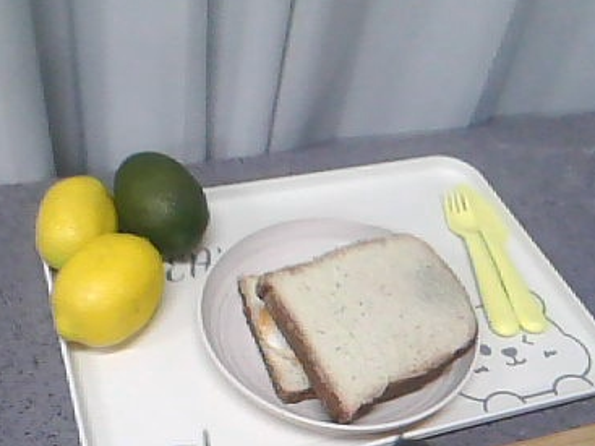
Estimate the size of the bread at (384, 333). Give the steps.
Physical span ≈ 10.4 cm
Edge pixels: (337, 251), (415, 387)
Apparent span = √((415 - 337)² + (387 - 251)²) = 157 px
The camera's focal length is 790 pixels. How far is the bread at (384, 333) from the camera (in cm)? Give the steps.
Depth = focal length × physical span / apparent span = 790 × 10.4 / 157 = 52.3 cm
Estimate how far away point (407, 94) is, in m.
0.772
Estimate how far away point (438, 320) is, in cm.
53.2
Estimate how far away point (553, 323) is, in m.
0.594
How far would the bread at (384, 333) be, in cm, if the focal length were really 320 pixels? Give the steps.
Depth = focal length × physical span / apparent span = 320 × 10.4 / 157 = 21.2 cm
